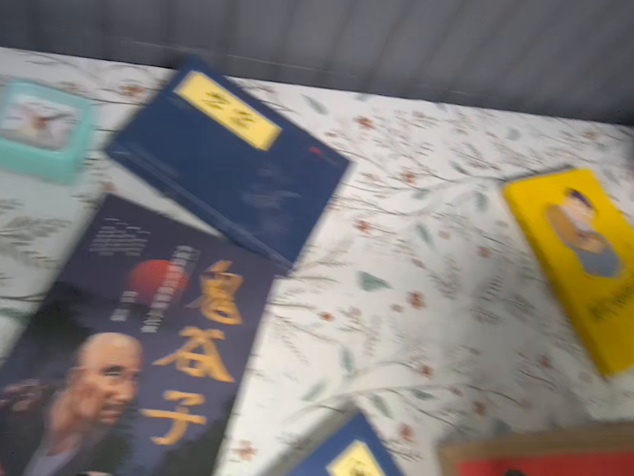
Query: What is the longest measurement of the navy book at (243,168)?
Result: 7.0in.
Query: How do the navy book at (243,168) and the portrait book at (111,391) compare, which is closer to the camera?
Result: The portrait book.
